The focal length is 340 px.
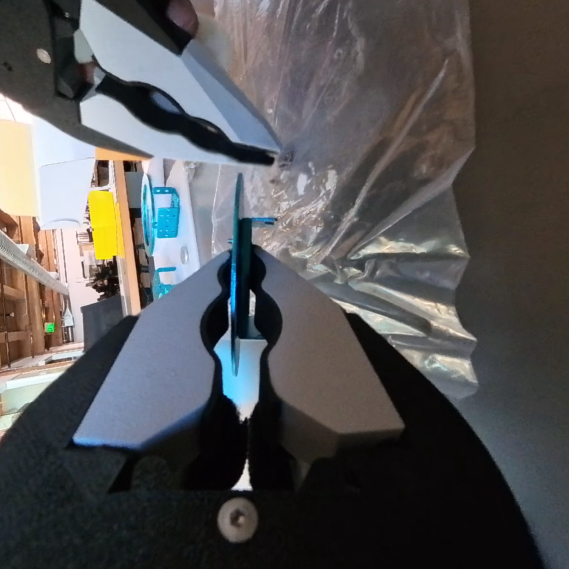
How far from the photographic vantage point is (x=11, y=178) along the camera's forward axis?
1047mm

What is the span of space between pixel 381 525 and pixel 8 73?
21.6cm

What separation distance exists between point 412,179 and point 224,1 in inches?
8.30

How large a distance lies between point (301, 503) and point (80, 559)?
1.23 inches

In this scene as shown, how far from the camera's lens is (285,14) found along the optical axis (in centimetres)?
16.9

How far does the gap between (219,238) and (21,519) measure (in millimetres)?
247

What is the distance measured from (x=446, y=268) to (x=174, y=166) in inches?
13.85

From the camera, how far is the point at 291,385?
0.076m

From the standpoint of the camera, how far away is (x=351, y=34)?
13.3cm

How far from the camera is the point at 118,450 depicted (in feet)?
0.196

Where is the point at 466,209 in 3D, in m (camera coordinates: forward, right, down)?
(0.103, 0.051, -0.021)

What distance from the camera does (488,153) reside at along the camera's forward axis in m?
0.097

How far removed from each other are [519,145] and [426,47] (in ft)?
0.143

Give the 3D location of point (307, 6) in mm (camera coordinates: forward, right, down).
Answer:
(154, 9, -124)

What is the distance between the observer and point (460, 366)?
108mm

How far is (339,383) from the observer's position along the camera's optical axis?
7.8cm

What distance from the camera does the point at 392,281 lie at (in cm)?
12.8

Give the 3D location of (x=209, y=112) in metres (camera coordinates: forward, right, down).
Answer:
(0.155, -0.035, -0.080)
